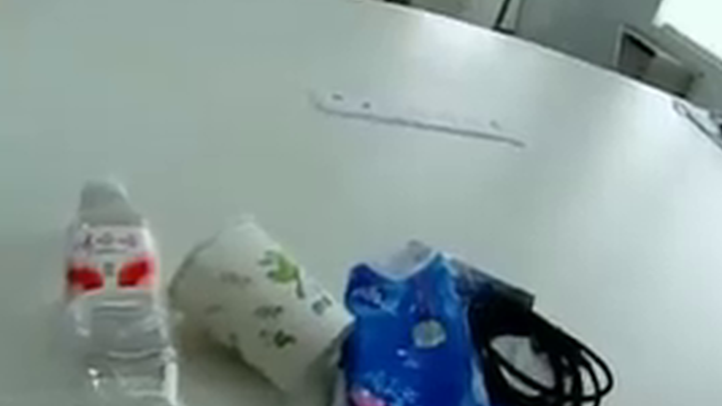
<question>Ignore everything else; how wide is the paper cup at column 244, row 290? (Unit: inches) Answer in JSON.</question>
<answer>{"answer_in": 2.1}</answer>
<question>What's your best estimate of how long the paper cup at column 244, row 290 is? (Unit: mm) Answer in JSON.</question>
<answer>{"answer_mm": 85}</answer>
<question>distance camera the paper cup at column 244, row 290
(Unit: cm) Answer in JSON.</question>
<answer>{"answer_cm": 27.3}</answer>
